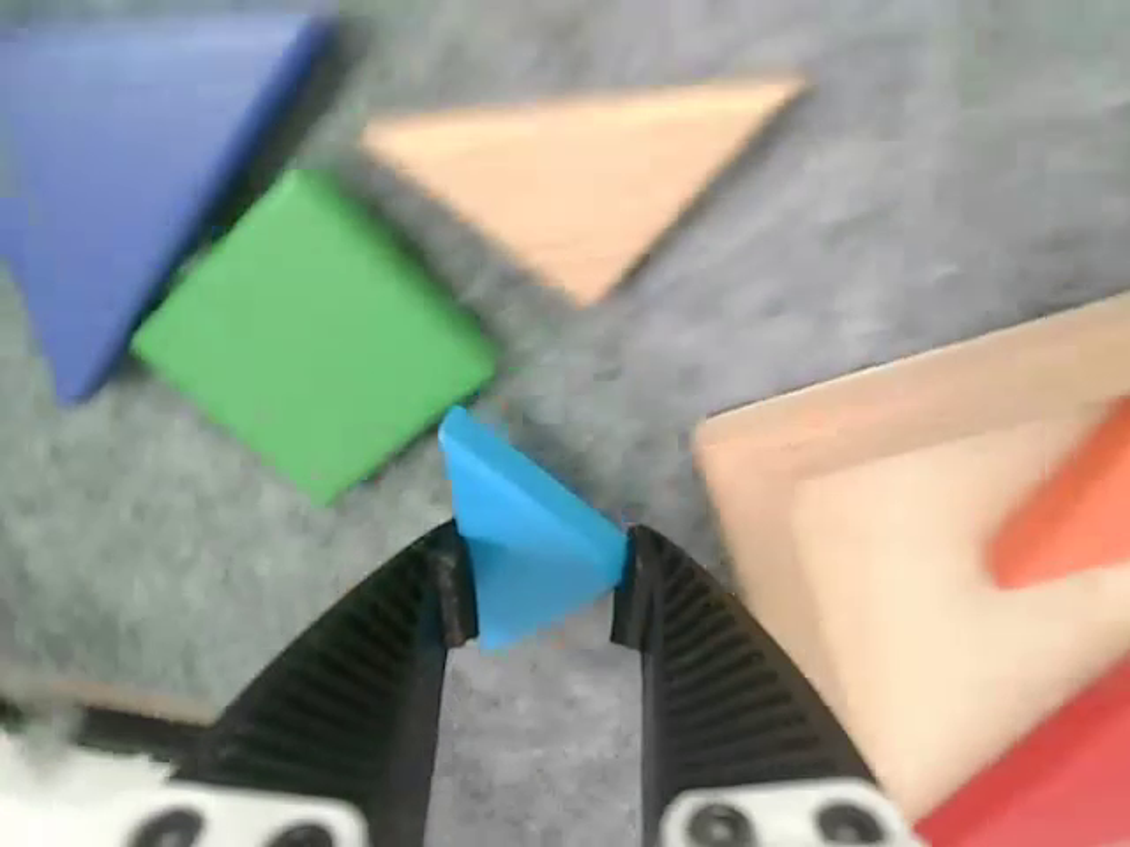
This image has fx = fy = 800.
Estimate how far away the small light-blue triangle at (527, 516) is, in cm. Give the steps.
True size: about 1.9 cm
Endpoints: (458, 531), (588, 504)
Size in the image = sqrt((588 - 458)^2 + (531 - 504)^2) = 133 px
Distance = focal length * true size / size in the image = 800 * 1.9 / 133 = 11.4 cm
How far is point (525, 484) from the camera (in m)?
0.110
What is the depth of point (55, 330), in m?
0.108
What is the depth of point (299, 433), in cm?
11.6
